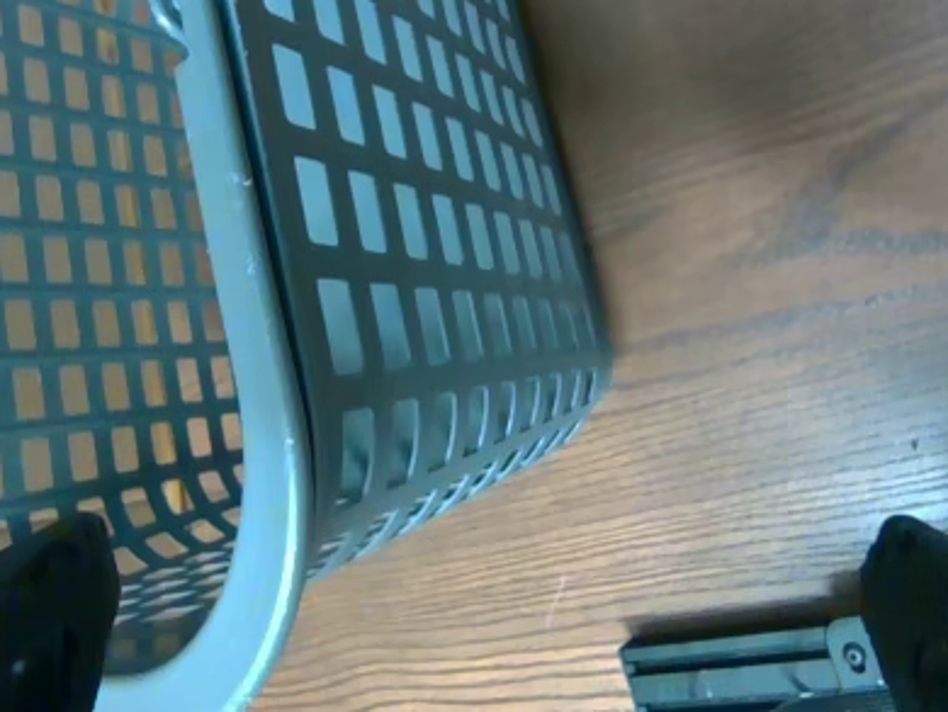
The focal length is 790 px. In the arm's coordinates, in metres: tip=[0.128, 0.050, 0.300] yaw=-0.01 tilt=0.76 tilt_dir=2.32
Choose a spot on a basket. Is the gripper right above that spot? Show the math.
Basket: pixel (30, 338)
Going straight down, the gripper lands at: (856, 399)
Gap right in the picture ~ -0.292 m
Gap up in the picture ~ 0.025 m
Picture right, in the arm's axes = (cos(yaw), sin(yaw)) = (cos(-0.01), sin(-0.01)) = (1.000, -0.010)
Picture up, in the arm's axes = (-sin(yaw), cos(yaw)) = (0.010, 1.000)
Move = gap right * picture right + gap up * picture up = -0.292 * (1.000, -0.010) + 0.025 * (0.010, 1.000) = (-0.292, 0.028) m
New position = tip + move = (0.128, 0.050) + (-0.292, 0.028) = (-0.164, 0.078) m
Length of the move = sqrt((-0.292)**2 + 0.028**2) = 0.293 m
Lined up (within 0.02 m)? 0.293 >= 0.02, so no
